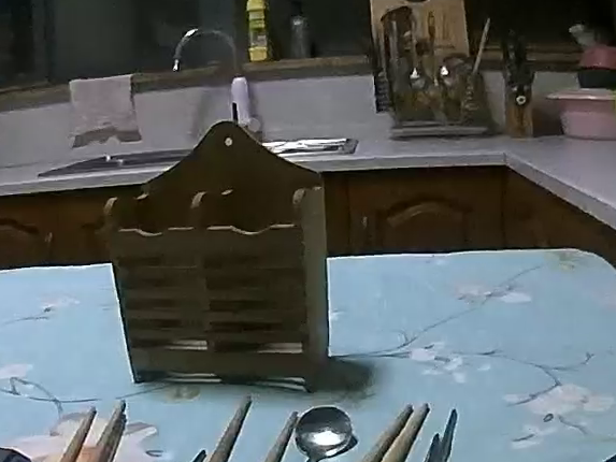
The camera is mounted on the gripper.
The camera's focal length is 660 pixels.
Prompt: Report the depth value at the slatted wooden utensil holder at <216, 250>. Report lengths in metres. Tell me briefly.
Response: The camera is separated from the slatted wooden utensil holder at <216, 250> by 0.445m.

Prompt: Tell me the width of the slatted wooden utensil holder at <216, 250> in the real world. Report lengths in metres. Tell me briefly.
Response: Width-wise, the slatted wooden utensil holder at <216, 250> comes in at 0.156m.

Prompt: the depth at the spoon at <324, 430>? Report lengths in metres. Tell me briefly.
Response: From where the picture was taken, the spoon at <324, 430> is about 0.386m away.

